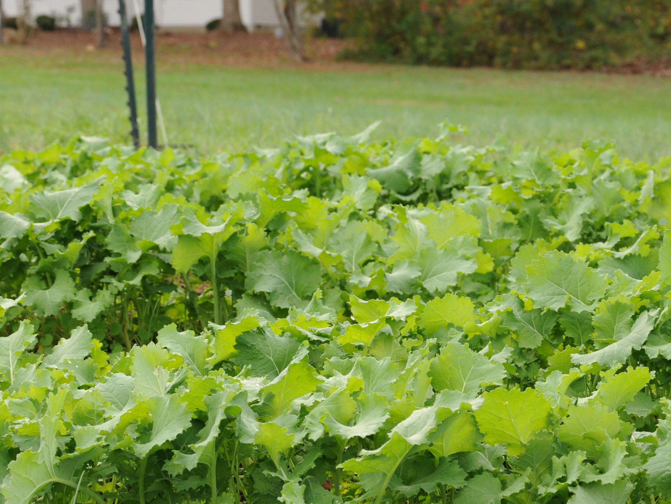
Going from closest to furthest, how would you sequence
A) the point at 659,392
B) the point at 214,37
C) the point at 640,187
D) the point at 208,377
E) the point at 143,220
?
the point at 208,377 → the point at 659,392 → the point at 143,220 → the point at 640,187 → the point at 214,37

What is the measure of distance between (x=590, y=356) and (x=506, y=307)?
38 centimetres

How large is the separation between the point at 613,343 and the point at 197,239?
1.48 metres

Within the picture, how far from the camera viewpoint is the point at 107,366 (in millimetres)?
2919

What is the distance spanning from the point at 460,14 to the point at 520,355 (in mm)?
22199

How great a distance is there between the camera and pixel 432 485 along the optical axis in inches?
84.7

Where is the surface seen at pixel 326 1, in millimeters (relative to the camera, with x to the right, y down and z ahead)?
(-197, -6198, 25492)

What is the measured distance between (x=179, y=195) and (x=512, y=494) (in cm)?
252

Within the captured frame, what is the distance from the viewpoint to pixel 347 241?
11.9 ft

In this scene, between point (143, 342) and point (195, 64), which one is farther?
point (195, 64)

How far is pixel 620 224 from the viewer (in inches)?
160

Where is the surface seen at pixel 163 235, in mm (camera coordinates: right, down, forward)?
(-589, -55, 3569)

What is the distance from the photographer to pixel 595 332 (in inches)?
111

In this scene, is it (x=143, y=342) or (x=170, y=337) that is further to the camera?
(x=143, y=342)

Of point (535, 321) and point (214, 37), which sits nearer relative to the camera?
point (535, 321)

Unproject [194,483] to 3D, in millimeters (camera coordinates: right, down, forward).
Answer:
(-314, 515, 2297)

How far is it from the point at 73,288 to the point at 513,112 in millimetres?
11542

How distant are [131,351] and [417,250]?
39.0 inches

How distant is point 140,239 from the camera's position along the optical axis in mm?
3590

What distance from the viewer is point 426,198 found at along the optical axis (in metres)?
5.26

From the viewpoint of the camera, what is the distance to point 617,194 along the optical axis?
4.22m

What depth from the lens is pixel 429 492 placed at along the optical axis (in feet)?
7.32

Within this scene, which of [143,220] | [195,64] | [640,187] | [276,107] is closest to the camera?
[143,220]
